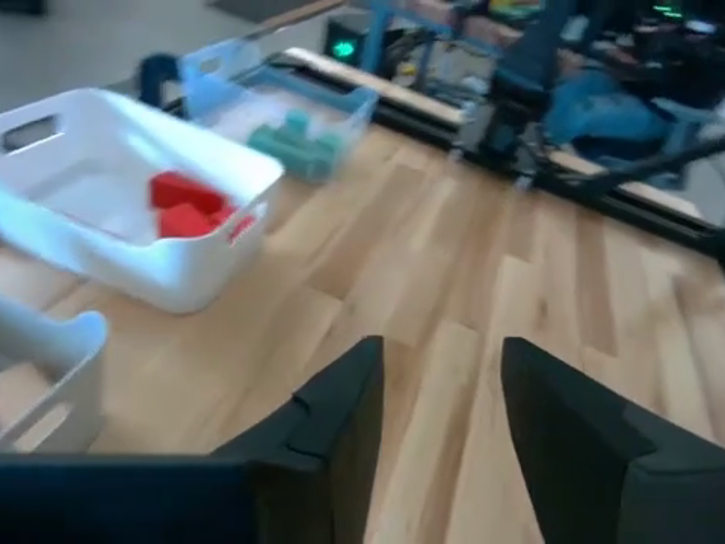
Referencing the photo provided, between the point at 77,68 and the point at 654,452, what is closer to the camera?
the point at 654,452

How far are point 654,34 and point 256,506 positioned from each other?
202.2 centimetres

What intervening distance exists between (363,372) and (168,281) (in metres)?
0.310

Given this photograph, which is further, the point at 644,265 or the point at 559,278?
the point at 644,265

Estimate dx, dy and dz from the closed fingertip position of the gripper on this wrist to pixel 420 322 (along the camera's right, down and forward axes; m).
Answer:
(0.033, 0.026, 0.333)

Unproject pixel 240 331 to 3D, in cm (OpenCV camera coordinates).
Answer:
(-9.3, 4.7, 39.0)

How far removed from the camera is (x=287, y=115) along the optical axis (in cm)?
52.9

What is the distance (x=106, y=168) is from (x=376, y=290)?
284mm

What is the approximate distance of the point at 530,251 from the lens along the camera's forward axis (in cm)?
57.1

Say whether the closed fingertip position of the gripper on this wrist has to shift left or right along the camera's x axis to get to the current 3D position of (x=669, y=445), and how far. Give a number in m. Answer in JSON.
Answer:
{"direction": "right", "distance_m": 0.019}

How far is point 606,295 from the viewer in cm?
53.8

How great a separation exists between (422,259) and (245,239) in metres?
0.189

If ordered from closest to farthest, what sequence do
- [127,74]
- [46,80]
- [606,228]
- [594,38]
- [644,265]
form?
[644,265], [606,228], [594,38], [46,80], [127,74]

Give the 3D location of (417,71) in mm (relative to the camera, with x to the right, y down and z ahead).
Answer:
(327, -1169, 2846)

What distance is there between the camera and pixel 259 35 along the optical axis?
3.514 meters

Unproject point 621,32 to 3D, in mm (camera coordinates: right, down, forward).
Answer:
(943, -872, 1697)

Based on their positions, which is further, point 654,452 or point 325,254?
point 325,254

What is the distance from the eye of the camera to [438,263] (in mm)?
513

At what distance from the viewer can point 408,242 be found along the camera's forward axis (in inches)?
20.86

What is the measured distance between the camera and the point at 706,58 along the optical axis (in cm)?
149.2

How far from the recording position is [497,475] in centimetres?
33.9

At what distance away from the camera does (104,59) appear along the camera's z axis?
108.03 inches

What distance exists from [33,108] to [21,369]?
0.734ft

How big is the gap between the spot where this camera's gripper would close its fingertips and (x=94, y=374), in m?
0.230

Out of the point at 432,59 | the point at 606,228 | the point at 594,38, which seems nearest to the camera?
the point at 606,228

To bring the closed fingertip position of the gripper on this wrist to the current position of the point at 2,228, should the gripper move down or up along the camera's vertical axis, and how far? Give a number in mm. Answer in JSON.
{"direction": "up", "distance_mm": 53}

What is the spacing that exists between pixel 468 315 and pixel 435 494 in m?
0.186
